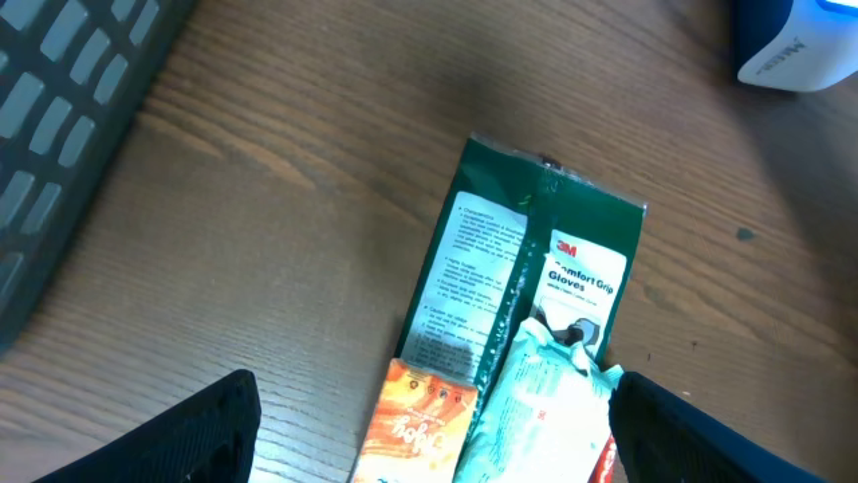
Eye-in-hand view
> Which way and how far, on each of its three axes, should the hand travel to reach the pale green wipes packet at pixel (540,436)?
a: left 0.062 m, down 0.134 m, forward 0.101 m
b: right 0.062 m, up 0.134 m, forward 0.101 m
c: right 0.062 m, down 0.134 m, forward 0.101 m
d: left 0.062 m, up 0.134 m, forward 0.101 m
c: right 0.062 m, down 0.134 m, forward 0.101 m
